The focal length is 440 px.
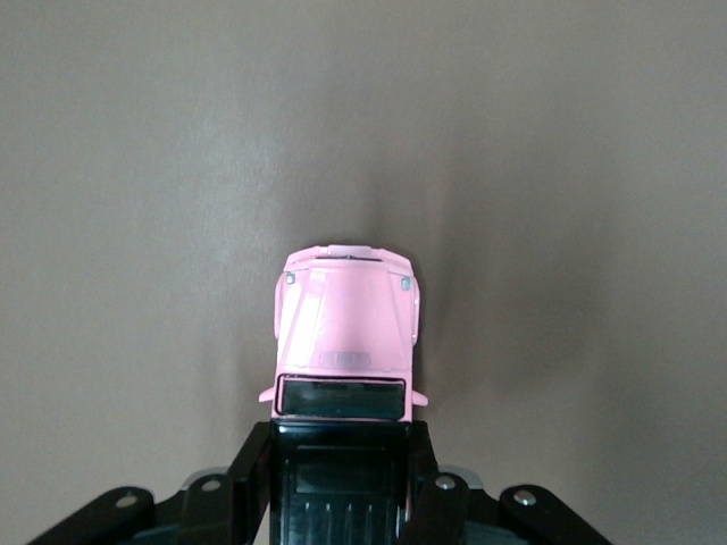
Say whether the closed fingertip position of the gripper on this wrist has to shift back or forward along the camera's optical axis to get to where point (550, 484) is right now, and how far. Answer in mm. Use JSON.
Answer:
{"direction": "forward", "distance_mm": 25}

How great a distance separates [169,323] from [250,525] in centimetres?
8.4

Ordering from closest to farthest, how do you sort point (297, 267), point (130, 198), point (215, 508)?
point (215, 508) < point (297, 267) < point (130, 198)

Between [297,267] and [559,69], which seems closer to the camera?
[297,267]

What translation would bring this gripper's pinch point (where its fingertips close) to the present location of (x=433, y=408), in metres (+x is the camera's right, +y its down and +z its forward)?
(0.038, -0.008, 0.018)

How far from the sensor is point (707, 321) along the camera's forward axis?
0.602ft

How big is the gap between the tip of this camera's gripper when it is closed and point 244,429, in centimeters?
4.3

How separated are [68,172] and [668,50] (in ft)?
0.772

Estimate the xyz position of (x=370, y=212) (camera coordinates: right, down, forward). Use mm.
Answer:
(2, -25, 172)

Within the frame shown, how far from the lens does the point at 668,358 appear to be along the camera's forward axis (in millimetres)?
185

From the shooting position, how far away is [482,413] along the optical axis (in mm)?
183

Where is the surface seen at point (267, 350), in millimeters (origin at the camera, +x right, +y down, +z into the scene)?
(-40, 29, 177)

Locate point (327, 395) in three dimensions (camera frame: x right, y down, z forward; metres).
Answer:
(-0.012, 0.037, 0.137)

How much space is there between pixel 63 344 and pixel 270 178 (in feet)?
0.346

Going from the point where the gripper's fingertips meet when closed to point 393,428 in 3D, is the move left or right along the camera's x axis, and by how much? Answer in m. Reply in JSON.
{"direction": "right", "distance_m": 0.018}

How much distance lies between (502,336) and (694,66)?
12.9cm

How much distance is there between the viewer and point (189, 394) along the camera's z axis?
6.98 inches

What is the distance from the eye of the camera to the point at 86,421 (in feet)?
0.580

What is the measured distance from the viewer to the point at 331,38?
0.538 ft

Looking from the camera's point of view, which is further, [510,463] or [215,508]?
[510,463]

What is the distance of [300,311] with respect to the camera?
0.473 feet

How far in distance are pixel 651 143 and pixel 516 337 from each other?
0.094m

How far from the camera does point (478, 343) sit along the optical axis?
0.180m

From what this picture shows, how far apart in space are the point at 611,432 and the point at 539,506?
10.8 centimetres

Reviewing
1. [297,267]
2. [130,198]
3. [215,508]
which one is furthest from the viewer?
[130,198]

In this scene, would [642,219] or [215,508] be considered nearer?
[215,508]

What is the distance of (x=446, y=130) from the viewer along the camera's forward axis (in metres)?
0.170
